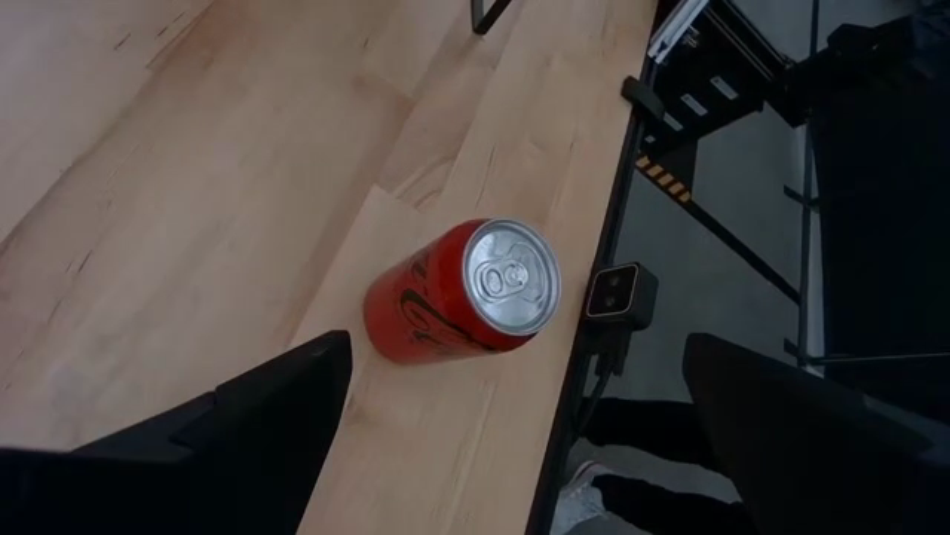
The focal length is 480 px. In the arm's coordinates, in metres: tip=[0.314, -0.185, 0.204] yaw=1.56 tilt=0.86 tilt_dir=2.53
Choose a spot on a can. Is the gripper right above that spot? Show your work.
Can: pixel (460, 303)
Where the gripper would land: (299, 403)
Gap right in the picture ≈ 0.034 m
Gap up in the picture ≈ 0.036 m
Picture right, in the arm's axes = (cos(yaw), sin(yaw)) = (cos(1.56), sin(1.56)) = (0.011, 1.000)
Picture up, in the arm's axes = (-sin(yaw), cos(yaw)) = (-1.000, 0.011)
Move = gap right × picture right + gap up × picture up = 0.034 × (0.011, 1.000) + 0.036 × (-1.000, 0.011) = (-0.036, 0.034) m
Goal = tip + move = (0.314, -0.185) + (-0.036, 0.034) = (0.278, -0.151) m
Distance to move = √((-0.036)² + 0.034²) = 0.050 m
Lined up (within 0.02 m)? 0.050 ≥ 0.02, so no
